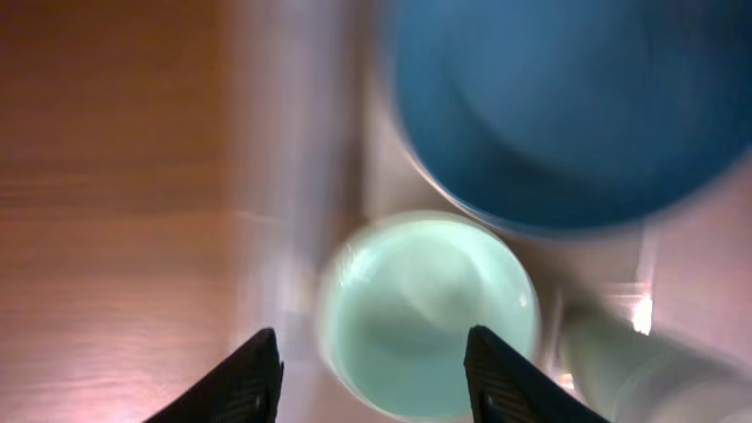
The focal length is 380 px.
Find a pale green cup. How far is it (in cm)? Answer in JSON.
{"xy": [427, 280], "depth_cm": 28.3}
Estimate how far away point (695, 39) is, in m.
0.229
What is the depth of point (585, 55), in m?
0.246
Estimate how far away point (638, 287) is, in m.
0.288
